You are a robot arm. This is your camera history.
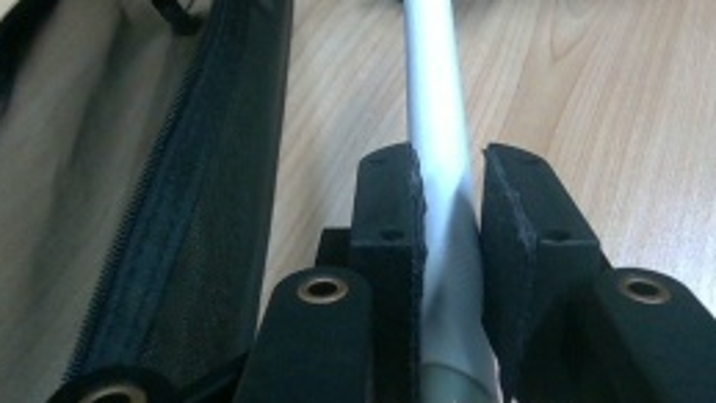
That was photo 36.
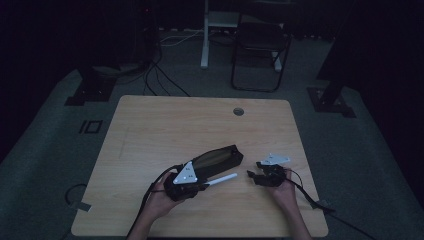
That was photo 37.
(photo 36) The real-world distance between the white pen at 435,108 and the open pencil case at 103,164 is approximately 15.4 centimetres.
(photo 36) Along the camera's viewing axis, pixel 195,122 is 14.5 centimetres out.
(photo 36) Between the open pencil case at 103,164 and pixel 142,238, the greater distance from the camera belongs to the open pencil case at 103,164.
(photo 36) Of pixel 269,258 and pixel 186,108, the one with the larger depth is pixel 269,258.
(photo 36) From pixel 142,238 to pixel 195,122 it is 3.1 centimetres.
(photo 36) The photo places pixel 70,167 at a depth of 22.3 centimetres.
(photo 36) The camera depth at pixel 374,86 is 25.0 centimetres.
